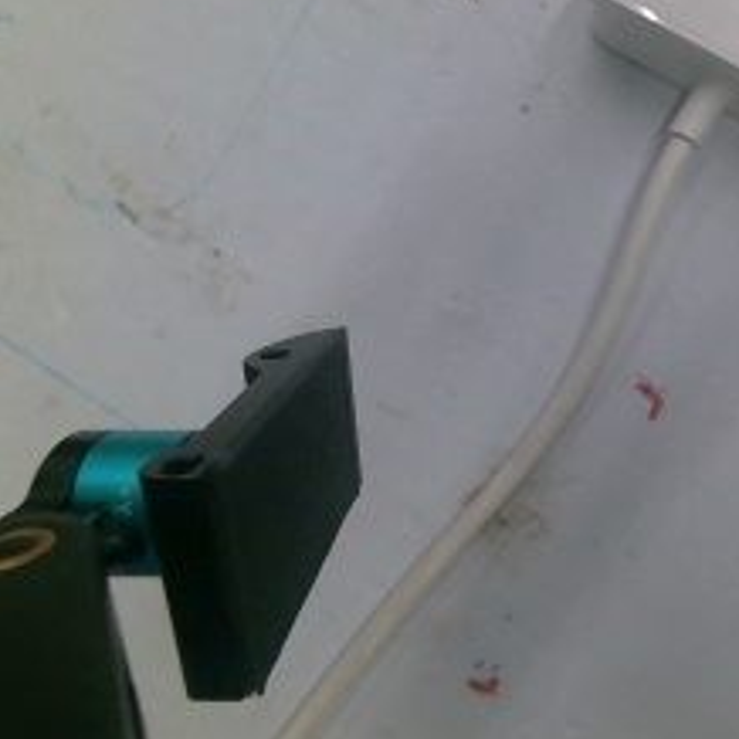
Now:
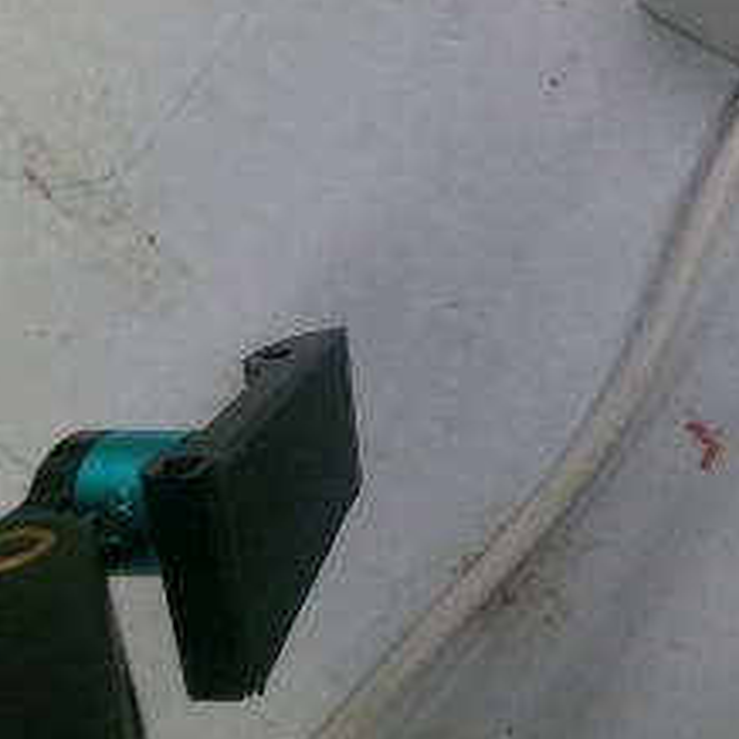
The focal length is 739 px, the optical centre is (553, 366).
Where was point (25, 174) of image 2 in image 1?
[117, 205]
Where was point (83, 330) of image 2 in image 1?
[171, 326]
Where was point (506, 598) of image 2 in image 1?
[501, 522]
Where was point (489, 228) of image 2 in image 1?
[478, 234]
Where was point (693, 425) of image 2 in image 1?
[642, 386]
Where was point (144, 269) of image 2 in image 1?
[213, 277]
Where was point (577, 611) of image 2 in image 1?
[555, 531]
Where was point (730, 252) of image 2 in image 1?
[671, 245]
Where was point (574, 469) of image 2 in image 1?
[549, 423]
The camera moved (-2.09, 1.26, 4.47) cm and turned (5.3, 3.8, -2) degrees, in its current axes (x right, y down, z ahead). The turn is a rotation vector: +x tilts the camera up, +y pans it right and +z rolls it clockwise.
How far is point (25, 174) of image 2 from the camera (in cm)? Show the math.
Match in image 1: (117, 205)
Lens distortion: small
Without the rotation = (117, 205) rotated by (-5.3, -3.8, 2) degrees = (61, 254)
Parallax in y = 254 - 174 = 80 px
Pixels from centre = 254 - 366 = -112 px
Depth = (focal length * move down - pixels from centre * move ahead) / parallax = (739 * 1.26 - (-112) * 4.47) / 80 = (931.14 - (-500.64)) / 80 = 1431.78 / 80 = 17.9 cm
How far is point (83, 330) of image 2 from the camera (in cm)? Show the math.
Match in image 1: (171, 326)
Lens distortion: small
Without the rotation = (171, 326) rotated by (-5.3, -3.8, 2) degrees = (108, 380)
Parallax in y = 380 - 330 = 50 px
Pixels from centre = 380 - 366 = 14 px
Depth = (focal length * move down - pixels from centre * move ahead) / parallax = (739 * 1.26 - 14 * 4.47) / 50 = (931.14 - 62.58) / 50 = 868.56 / 50 = 17.4 cm
